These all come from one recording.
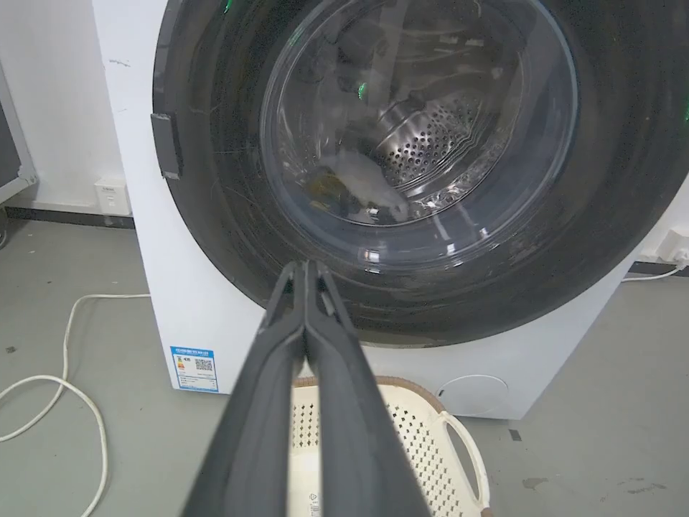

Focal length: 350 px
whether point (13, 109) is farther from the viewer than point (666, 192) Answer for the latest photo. yes
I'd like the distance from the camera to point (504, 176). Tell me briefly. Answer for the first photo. Point (504, 176) appears at a camera distance of 40.8 centimeters.
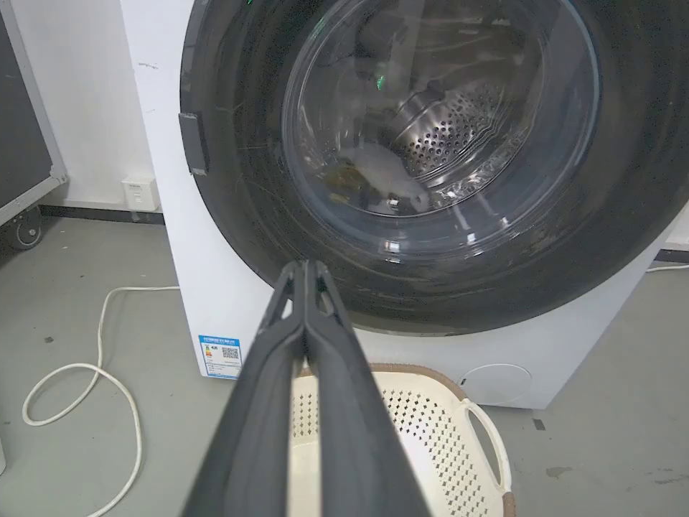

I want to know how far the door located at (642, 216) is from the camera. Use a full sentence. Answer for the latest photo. From the lens, the door located at (642, 216) is about 35.5 centimeters away.
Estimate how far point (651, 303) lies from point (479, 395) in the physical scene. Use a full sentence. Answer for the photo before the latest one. Measured point to point, point (479, 395) and point (651, 303) are 76.0 centimeters apart.
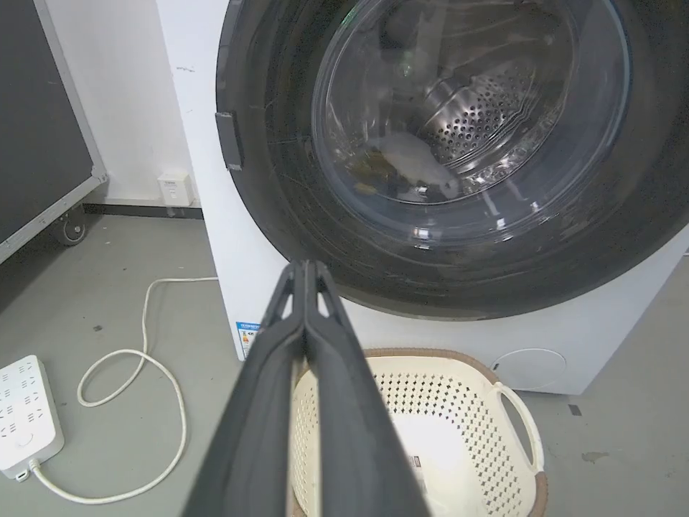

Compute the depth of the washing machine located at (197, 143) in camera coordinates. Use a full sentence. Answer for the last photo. From where the picture was taken, the washing machine located at (197, 143) is about 39.8 centimeters away.
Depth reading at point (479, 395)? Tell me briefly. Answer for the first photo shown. Point (479, 395) sits 59.3 centimeters from the camera.
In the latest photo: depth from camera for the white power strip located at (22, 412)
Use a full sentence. The distance from the camera to the white power strip located at (22, 412) is 55.9 centimeters.
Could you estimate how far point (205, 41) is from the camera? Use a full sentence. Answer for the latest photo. Judging by eye, point (205, 41) is 33.4 centimeters from the camera.
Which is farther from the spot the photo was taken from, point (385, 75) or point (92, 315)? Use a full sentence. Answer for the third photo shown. Of point (385, 75) and point (92, 315), the more distant from the viewpoint is point (92, 315).
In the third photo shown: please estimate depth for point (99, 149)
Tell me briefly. Point (99, 149) sits 102.4 centimeters from the camera.
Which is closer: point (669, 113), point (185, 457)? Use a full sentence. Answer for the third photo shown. Of point (669, 113) and point (185, 457), the one in front from the camera's view is point (669, 113).
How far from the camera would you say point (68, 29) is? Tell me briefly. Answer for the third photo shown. Point (68, 29) lies at roughly 82.2 centimeters from the camera.
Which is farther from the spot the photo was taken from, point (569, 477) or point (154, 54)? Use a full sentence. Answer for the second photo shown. Comparing point (154, 54) and point (569, 477), the more distant object is point (569, 477).
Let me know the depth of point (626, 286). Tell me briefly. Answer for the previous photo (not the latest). Measured from the camera, point (626, 286) is 46.8 centimeters away.
